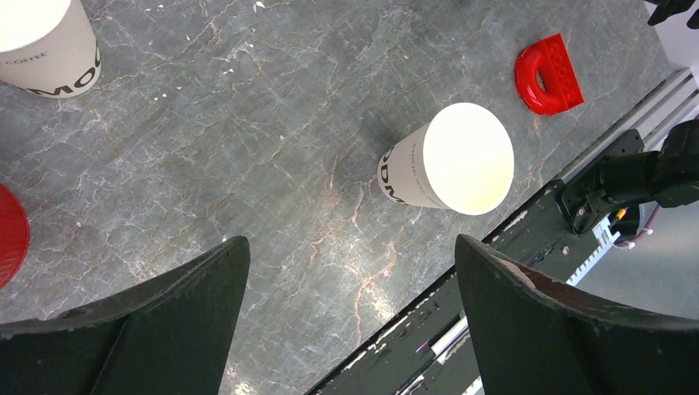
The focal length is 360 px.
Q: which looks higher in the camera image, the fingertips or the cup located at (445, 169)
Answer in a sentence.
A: In the camera image, the cup located at (445, 169) appears higher than the fingertips.
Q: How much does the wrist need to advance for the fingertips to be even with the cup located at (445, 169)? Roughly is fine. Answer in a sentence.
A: Along the gripper's pointing direction, the cup located at (445, 169) lies ahead of the fingertips by 11 cm.
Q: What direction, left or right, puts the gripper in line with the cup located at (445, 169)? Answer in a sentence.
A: With respect to the fingers, the cup located at (445, 169) is located on the right.
